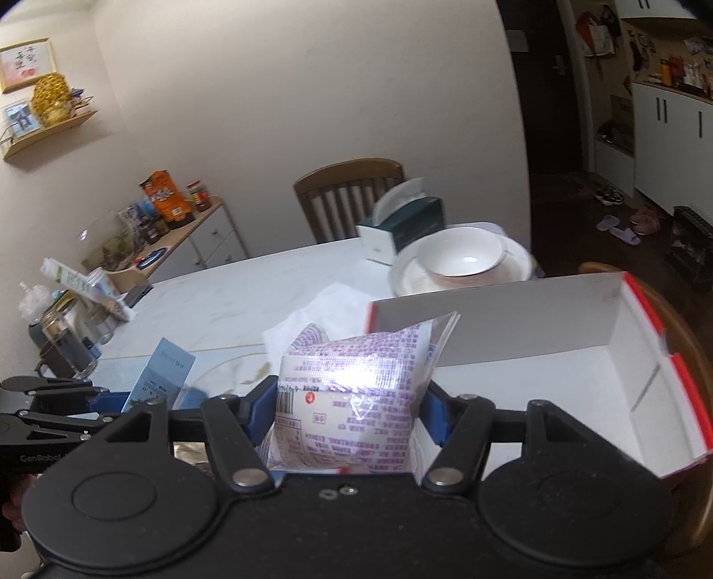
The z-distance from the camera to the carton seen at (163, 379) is 19 cm.
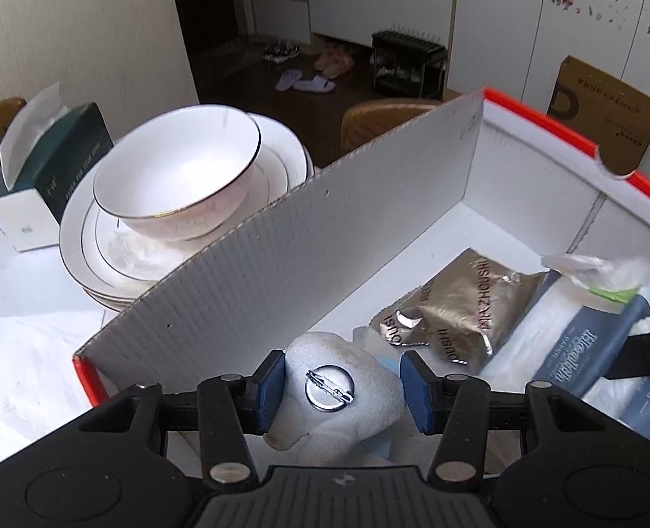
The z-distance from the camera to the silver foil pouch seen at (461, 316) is 20 cm.
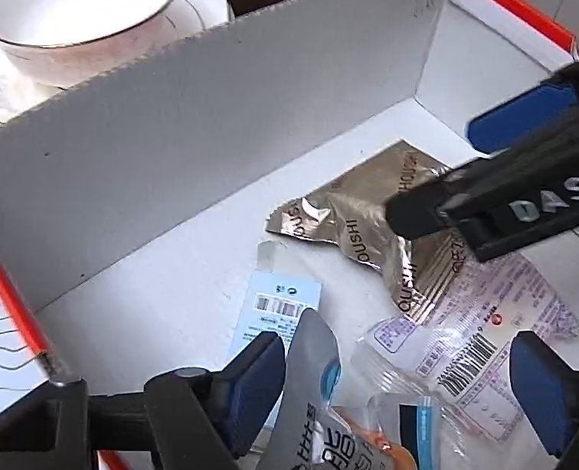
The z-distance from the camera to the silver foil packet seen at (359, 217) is 27 cm.
